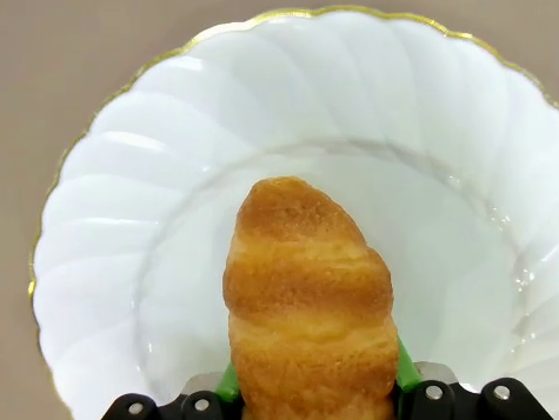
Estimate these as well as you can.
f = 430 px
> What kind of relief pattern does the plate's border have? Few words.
Curved, swirling flutes
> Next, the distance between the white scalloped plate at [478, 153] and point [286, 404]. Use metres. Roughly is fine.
0.09
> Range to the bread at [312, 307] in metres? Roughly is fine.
0.10
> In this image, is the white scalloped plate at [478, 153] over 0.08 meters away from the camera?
Yes
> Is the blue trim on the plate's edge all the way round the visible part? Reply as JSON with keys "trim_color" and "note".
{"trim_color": "gold", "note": "The trim isn't blue; it's gold, and it runs along the visible edge."}
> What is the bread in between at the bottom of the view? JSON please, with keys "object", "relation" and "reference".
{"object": "bread", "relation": "between", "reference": "the gripper's black and green fingers"}
